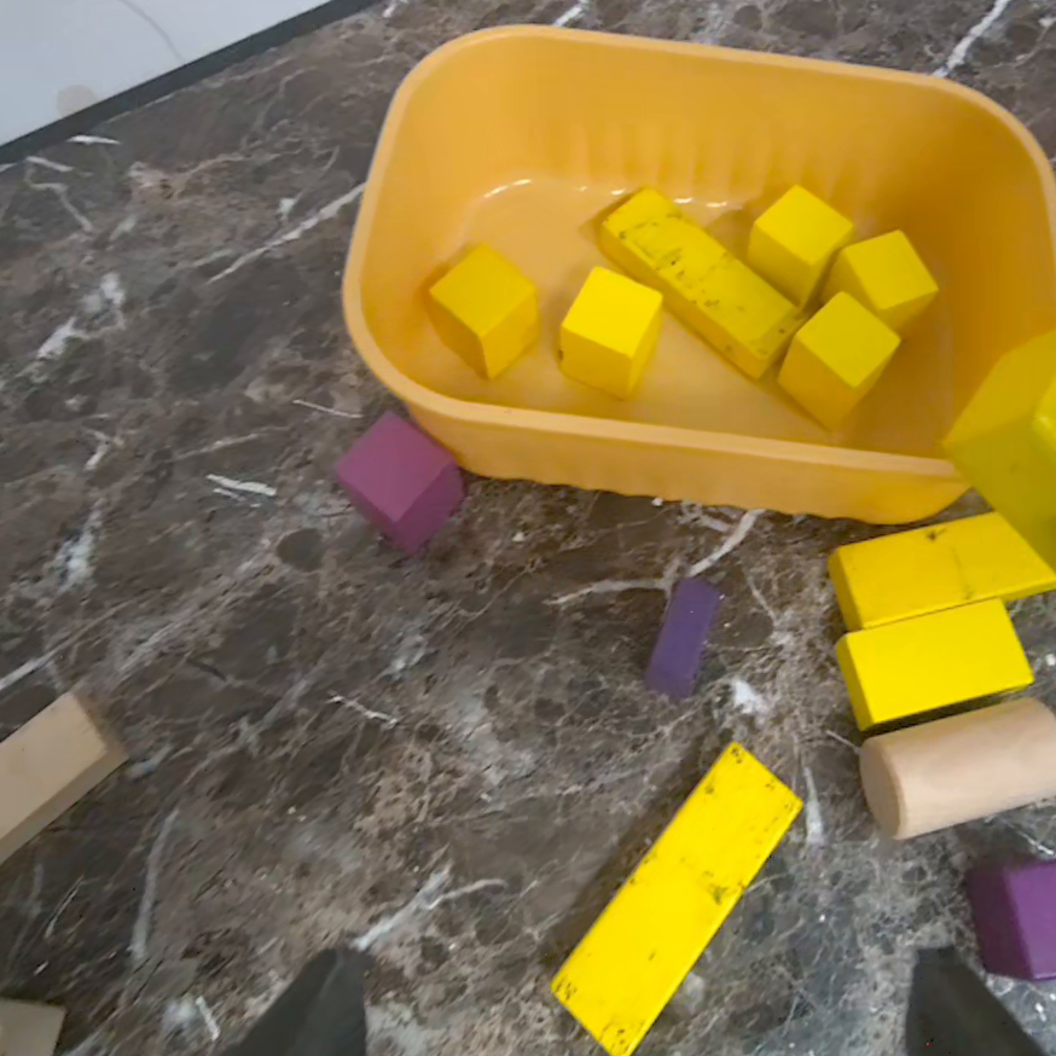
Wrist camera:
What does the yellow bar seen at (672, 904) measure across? ~2.9cm
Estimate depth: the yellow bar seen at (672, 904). ~24.9cm
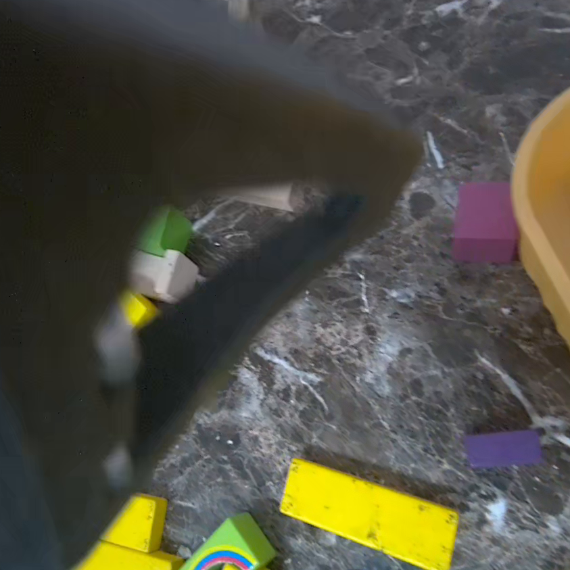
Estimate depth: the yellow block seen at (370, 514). ~24.0cm
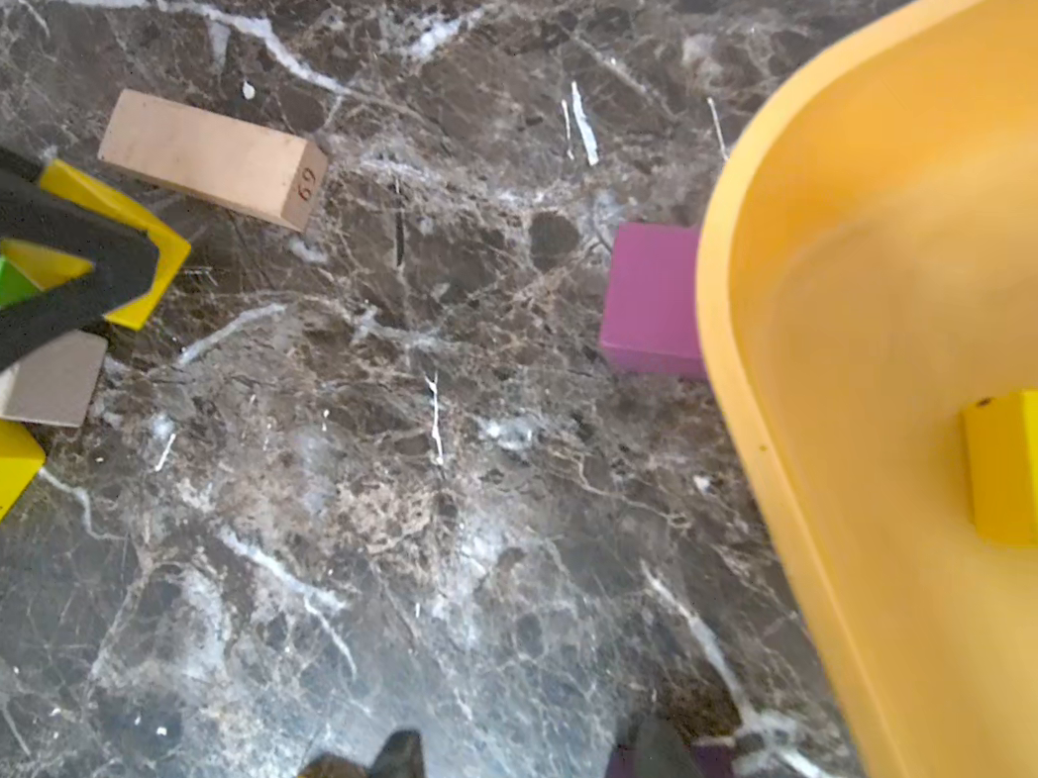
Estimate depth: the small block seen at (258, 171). ~20.9cm
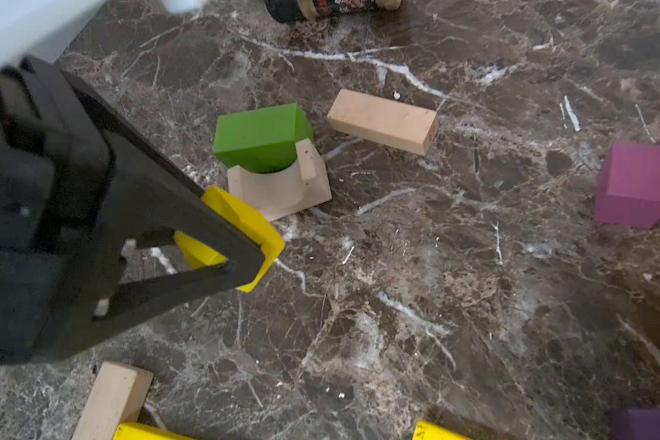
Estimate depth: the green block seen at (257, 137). ~26.3cm
